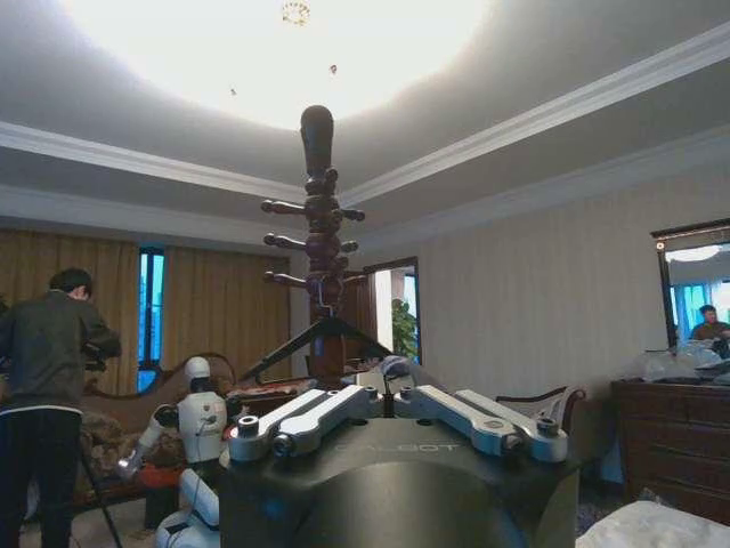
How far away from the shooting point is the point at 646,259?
3.217 m

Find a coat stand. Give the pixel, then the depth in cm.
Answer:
(316, 227), 103.7 cm

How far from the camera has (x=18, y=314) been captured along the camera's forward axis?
7.209 ft

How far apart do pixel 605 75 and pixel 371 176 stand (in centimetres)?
197.7

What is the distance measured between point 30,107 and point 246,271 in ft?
10.577

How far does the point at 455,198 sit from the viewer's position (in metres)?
4.266

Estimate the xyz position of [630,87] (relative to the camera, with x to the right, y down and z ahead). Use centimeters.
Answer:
(148.9, -104.5, 242.7)

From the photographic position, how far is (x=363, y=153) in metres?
3.477

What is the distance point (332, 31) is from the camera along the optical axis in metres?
2.017

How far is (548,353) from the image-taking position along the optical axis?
3750mm

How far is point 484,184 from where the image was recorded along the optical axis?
3.899 m

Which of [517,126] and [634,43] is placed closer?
[634,43]

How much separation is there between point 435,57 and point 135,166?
2270mm

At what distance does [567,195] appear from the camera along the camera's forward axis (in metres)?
3.704

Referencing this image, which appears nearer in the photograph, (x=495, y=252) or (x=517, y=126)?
(x=517, y=126)

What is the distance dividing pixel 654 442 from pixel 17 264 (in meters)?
5.229

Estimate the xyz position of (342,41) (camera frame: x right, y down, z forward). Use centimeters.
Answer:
(-7.7, -110.8, 208.7)

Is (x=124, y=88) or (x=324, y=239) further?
(x=124, y=88)
